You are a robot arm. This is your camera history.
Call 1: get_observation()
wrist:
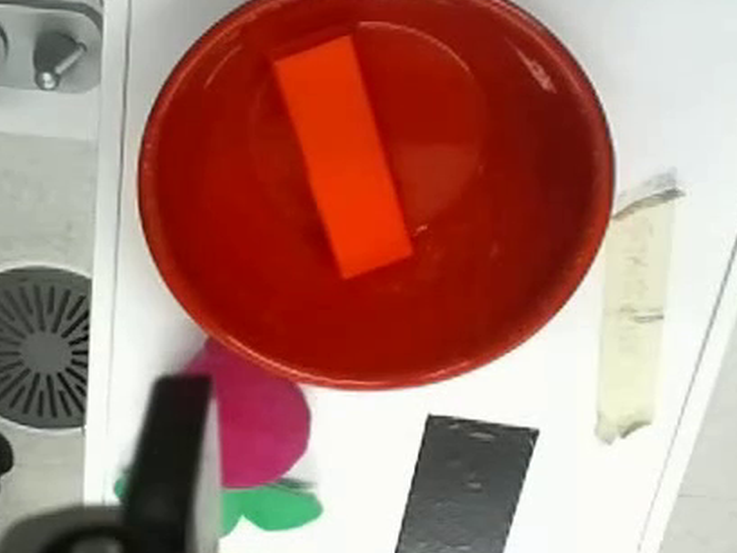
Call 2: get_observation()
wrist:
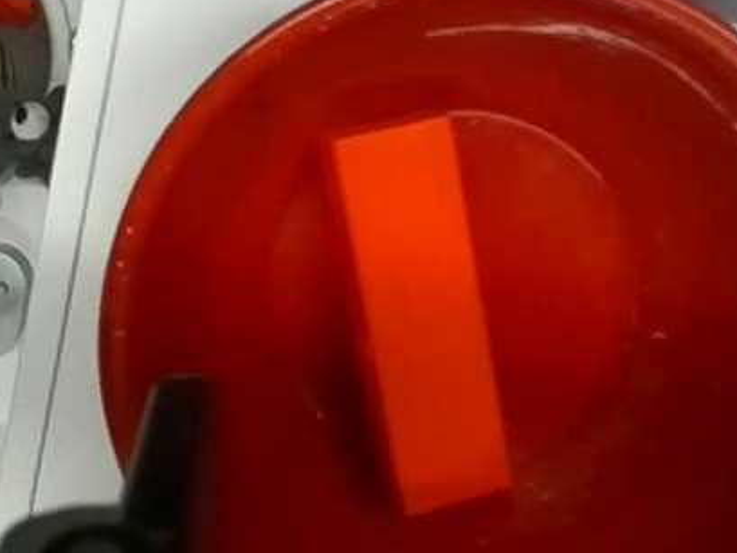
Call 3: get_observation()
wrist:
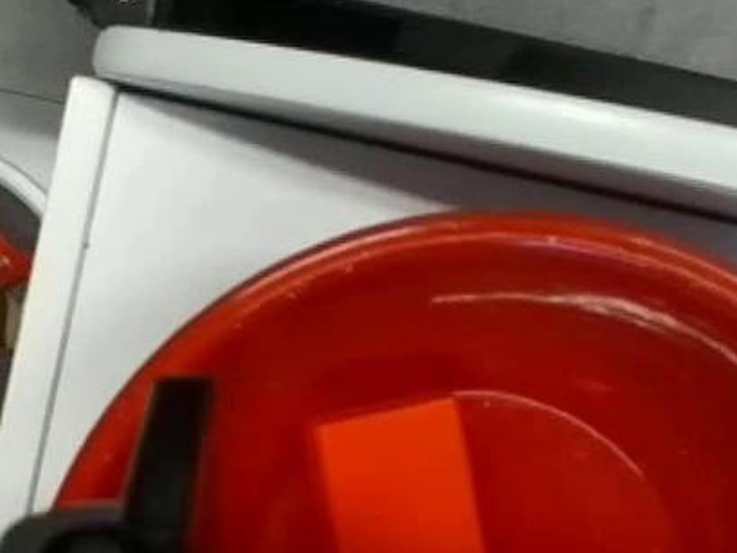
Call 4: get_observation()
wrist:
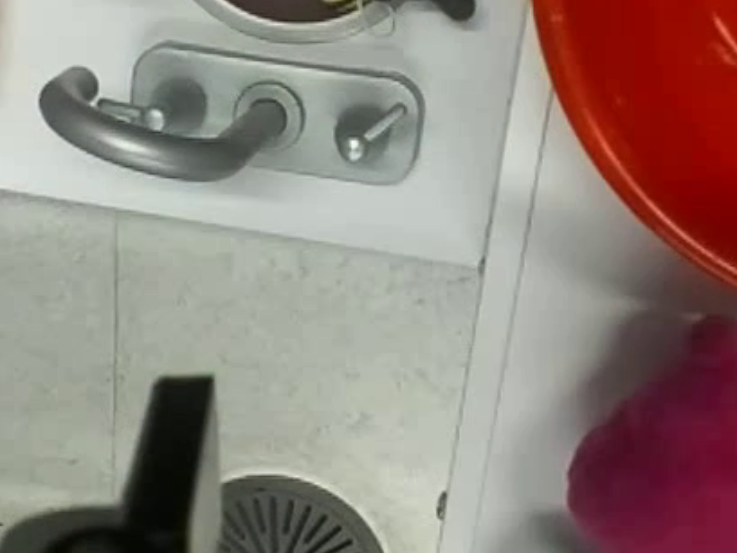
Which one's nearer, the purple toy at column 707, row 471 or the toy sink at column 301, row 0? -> the purple toy
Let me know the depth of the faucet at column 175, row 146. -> 56.7 cm
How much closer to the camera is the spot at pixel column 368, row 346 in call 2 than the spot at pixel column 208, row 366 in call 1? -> 21.6 cm
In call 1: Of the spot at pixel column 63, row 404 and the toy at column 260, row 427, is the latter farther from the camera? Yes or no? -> no
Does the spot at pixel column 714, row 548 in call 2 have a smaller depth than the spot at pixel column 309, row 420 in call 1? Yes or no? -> yes
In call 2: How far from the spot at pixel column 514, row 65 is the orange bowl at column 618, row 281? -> 6.2 cm
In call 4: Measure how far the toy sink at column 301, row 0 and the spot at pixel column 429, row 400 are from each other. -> 61.0 cm
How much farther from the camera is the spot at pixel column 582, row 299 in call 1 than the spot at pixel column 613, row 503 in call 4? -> 21.8 cm
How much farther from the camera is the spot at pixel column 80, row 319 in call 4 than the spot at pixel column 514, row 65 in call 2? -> 97.6 cm
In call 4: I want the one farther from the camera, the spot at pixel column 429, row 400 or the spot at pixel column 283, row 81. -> the spot at pixel column 429, row 400
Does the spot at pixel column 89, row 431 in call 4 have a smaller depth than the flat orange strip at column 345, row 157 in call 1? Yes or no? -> no
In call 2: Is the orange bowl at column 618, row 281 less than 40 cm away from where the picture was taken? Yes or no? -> yes
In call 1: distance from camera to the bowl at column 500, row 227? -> 48.5 cm
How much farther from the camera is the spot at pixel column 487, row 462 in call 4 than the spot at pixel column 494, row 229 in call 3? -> 12.8 cm
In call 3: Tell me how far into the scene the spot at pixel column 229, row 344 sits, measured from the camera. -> 21.8 cm
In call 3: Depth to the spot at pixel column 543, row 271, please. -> 22.5 cm
